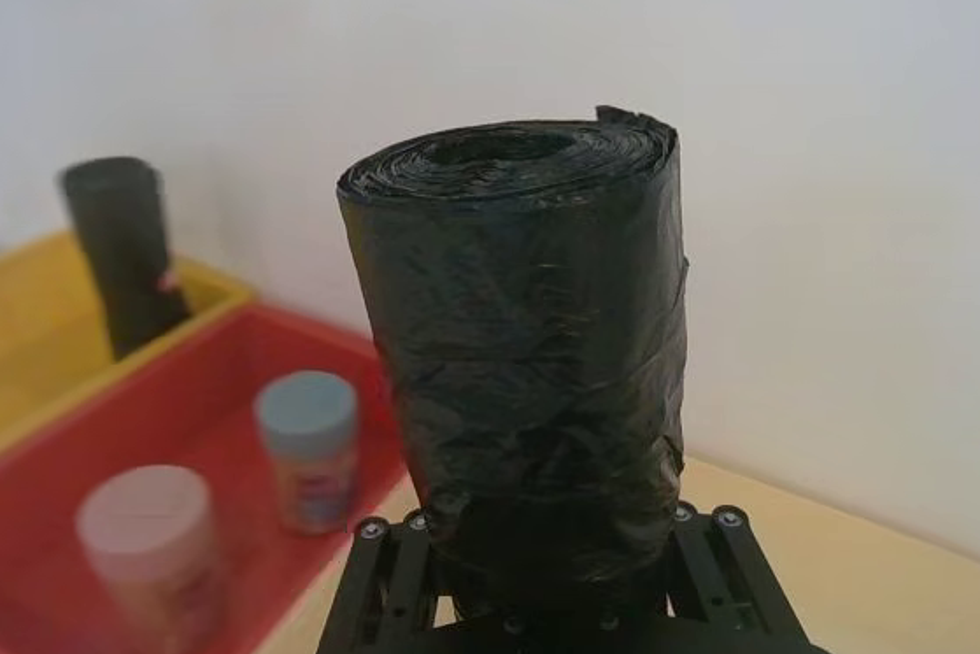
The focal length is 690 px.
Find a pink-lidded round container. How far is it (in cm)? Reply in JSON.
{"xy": [142, 525], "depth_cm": 28.0}
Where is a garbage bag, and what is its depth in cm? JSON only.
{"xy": [521, 265], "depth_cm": 8.5}
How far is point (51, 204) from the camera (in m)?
0.53
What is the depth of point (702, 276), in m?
0.32
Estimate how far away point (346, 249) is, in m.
0.41
